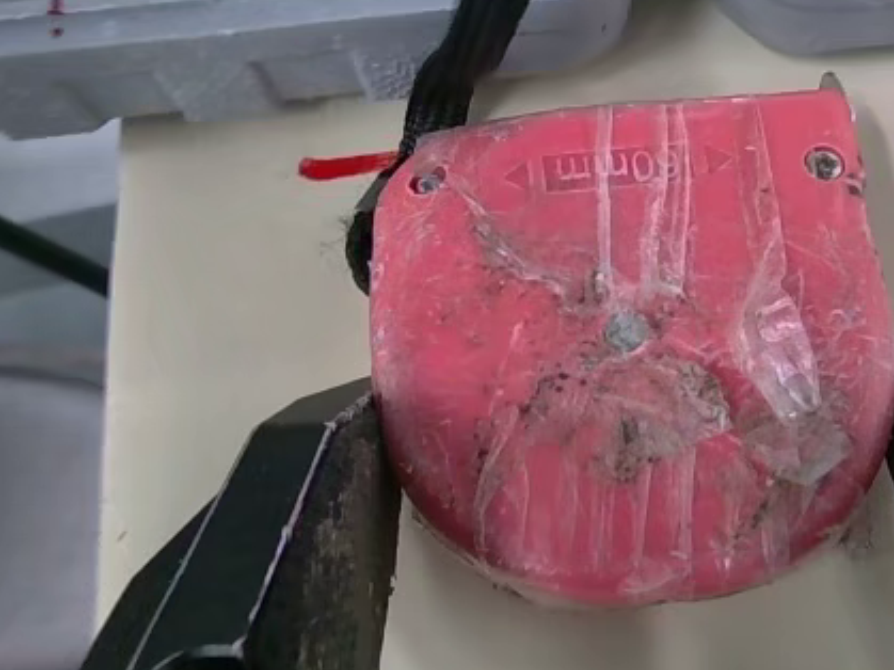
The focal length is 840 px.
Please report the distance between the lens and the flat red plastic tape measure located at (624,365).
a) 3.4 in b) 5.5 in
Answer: a) 3.4 in
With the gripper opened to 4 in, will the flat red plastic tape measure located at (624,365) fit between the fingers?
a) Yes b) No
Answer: a) Yes
